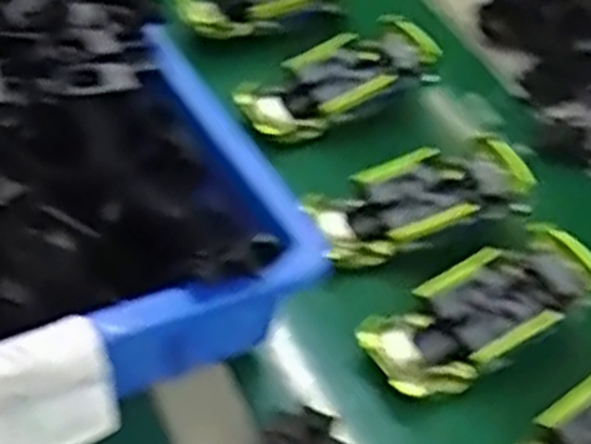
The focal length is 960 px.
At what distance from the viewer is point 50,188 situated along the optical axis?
48.1 centimetres

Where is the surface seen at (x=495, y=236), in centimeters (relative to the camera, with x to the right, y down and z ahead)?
(11.6, 0.9, 57.6)

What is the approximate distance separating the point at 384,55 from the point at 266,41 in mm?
96

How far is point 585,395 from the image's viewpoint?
0.486m

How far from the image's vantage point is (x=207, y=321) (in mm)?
439

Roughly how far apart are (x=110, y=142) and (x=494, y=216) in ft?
0.767

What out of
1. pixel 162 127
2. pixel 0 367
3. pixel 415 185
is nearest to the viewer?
pixel 0 367

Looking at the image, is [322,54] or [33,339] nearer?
[33,339]

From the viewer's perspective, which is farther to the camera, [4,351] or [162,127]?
[162,127]

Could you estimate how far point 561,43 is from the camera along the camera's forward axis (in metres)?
0.719

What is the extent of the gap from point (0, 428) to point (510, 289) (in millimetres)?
285

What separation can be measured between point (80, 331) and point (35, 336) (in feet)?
0.063

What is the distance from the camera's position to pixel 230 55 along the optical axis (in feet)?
2.391

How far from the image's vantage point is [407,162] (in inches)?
23.65

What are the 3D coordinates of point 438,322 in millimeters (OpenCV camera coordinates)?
(77, 54, 524)

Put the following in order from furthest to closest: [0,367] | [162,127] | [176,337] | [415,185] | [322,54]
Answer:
[322,54] > [415,185] > [162,127] > [176,337] > [0,367]

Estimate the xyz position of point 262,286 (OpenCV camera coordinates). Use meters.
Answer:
(-0.015, 0.030, 0.440)

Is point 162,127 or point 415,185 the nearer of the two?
point 162,127

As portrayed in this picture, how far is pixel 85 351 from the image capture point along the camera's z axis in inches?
15.81

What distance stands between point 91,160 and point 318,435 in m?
0.181

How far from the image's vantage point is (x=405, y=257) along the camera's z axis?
571mm

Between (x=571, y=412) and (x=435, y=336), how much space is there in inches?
3.17

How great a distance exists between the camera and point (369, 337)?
0.516 m
